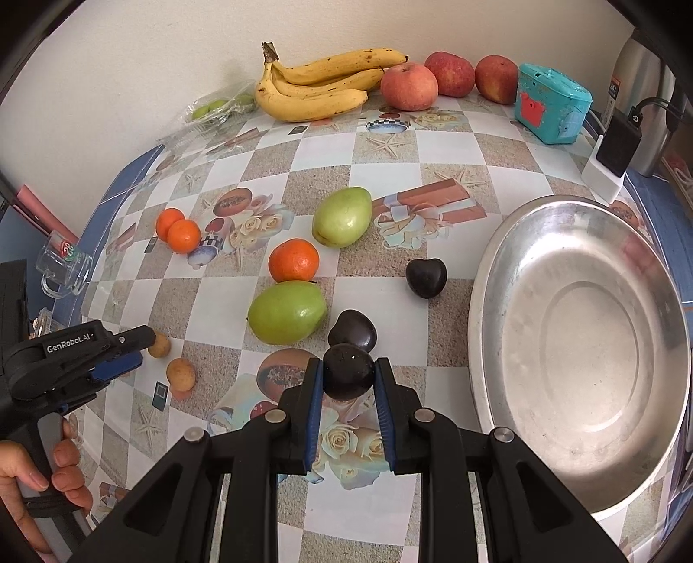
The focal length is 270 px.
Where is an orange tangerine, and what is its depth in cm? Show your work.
Position in the image: (293, 259)
Edges: (268, 261), (319, 258)
Size in pixels = sqrt((319 - 268)**2 + (261 - 258)**2) = 51 px
Physical size ~ 3.5 cm
Distance from the camera = focal length * physical size / size in pixels = 270 * 3.5 / 51 = 18.5 cm
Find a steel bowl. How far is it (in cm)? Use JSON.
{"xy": [484, 277], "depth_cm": 13.4}
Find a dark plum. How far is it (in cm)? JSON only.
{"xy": [348, 370], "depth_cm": 11.1}
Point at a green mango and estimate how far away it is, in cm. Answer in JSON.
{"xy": [286, 315], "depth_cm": 15.1}
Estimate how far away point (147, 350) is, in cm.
20.4
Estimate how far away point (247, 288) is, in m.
0.204
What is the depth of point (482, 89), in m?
0.244
